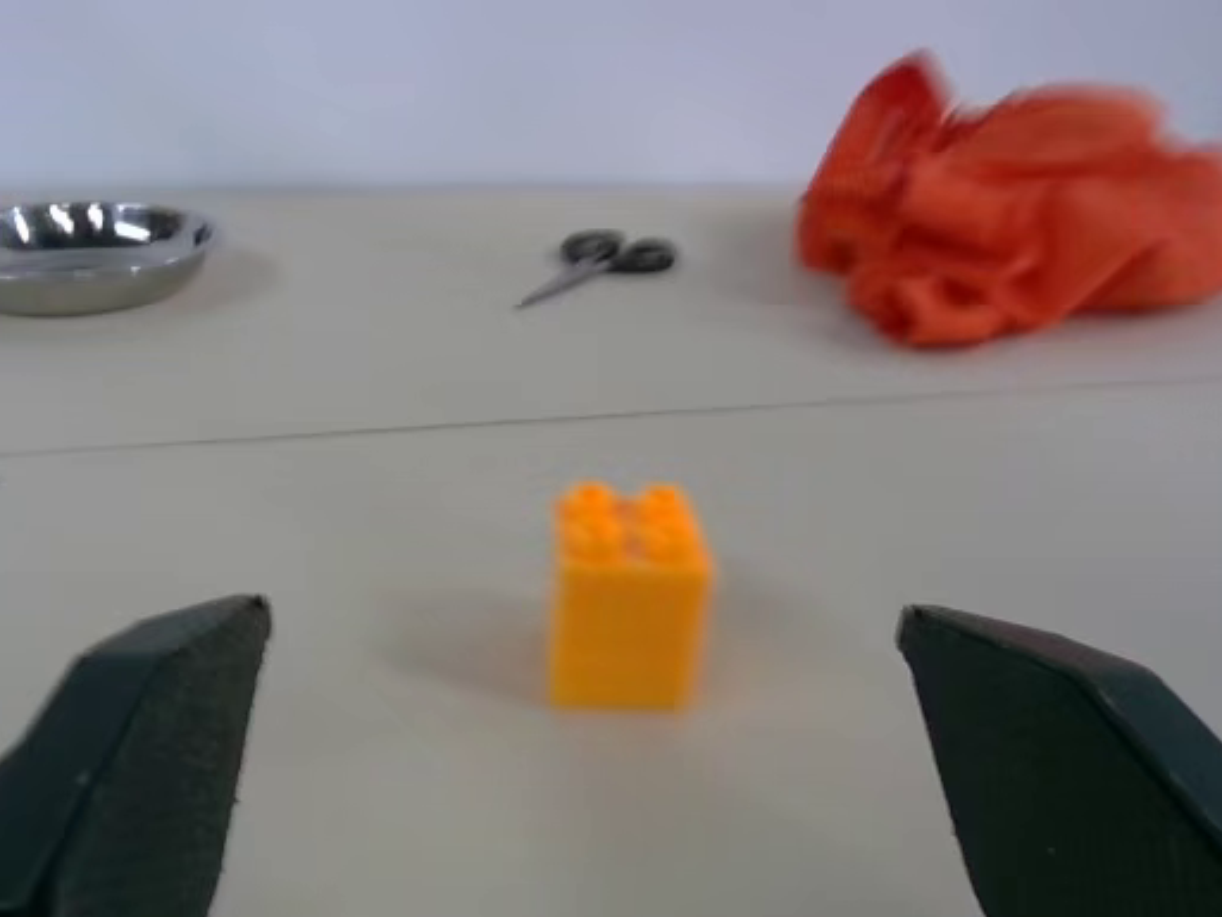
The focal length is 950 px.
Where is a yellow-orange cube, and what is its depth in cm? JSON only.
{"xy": [630, 599], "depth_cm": 20.7}
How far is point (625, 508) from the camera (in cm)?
22.8
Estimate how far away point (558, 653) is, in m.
0.21
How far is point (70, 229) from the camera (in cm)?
52.1
